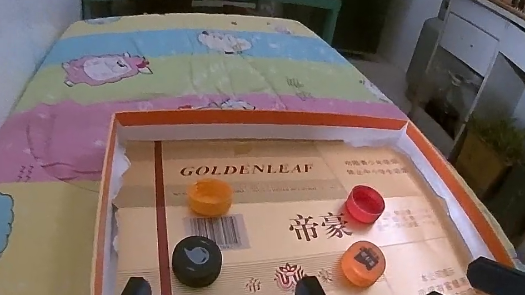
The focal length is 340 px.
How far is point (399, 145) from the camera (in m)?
0.336
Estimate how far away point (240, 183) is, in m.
0.265
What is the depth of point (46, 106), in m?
0.329
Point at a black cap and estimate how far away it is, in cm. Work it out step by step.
Location: (196, 260)
Edge pixels: (196, 235), (196, 287)
Span in pixels = 287 - 235 = 52 px
True span ≈ 3.1 cm
Distance from the camera = focal length × true span / span in pixels = 340 × 3.1 / 52 = 20.3 cm
